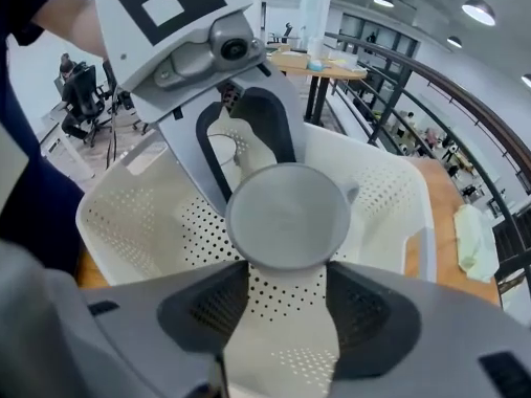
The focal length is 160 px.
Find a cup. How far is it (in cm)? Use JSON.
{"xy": [287, 216], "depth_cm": 9.7}
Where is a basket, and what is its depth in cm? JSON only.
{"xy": [146, 223], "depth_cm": 19.8}
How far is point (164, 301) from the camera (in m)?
0.042
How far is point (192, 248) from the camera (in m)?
0.225
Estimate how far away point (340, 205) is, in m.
0.099
